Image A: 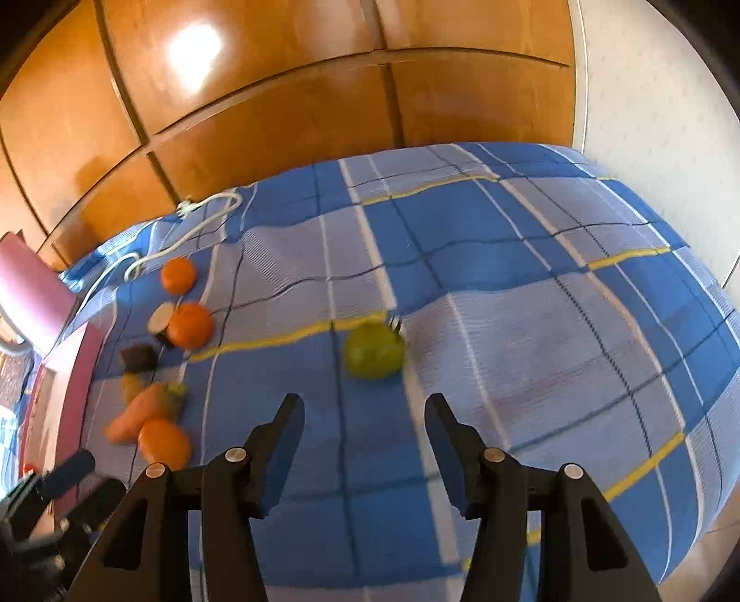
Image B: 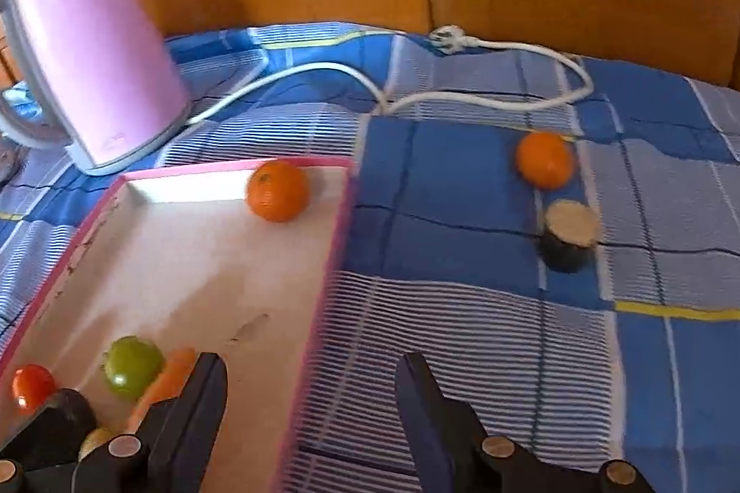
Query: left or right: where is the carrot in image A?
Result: left
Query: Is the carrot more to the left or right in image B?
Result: left
